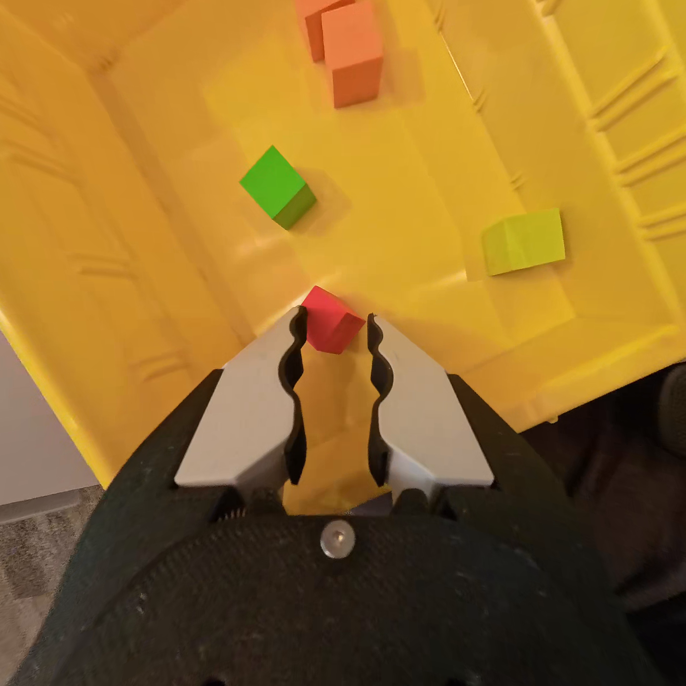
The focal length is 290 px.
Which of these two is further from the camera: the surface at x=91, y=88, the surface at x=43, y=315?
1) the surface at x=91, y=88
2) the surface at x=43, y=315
1
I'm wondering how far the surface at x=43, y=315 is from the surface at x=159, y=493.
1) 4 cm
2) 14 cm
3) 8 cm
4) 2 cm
3
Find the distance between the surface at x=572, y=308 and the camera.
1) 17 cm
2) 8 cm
1
